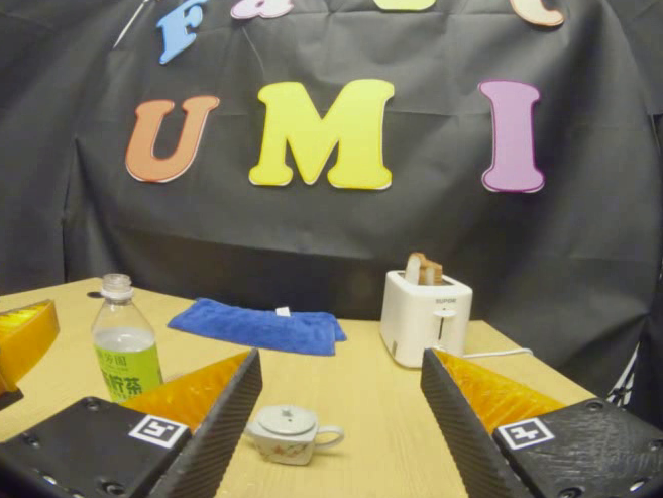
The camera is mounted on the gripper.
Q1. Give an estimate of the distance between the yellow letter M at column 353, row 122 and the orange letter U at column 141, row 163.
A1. 65.1 cm

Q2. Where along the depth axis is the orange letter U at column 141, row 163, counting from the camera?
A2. 82.6 cm

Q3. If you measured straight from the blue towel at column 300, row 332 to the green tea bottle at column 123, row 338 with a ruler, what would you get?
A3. 45.4 cm

